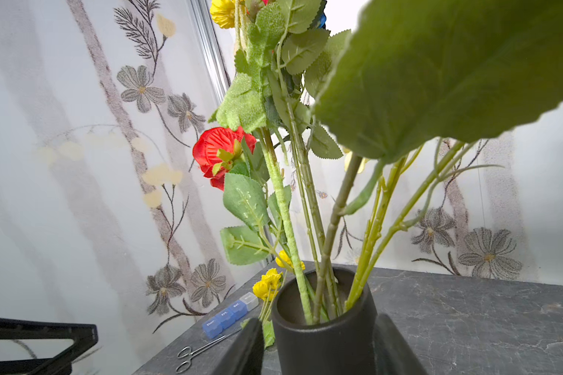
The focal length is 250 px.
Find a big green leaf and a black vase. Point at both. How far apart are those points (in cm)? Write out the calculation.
Big green leaf: pixel (245, 249), depth ~ 21.6 cm
Black vase: pixel (327, 362), depth ~ 15.4 cm
Gap in the image plane ~ 8.4 cm
Depth gap = 21.6 - 15.4 = 6.2 cm
Total distance = sqrt(gap in the image plane**2 + depth gap**2) = sqrt(8.4**2 + 6.2**2) = 10.4 cm
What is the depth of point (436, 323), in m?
0.424
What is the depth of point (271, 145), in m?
0.219
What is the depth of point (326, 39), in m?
0.222
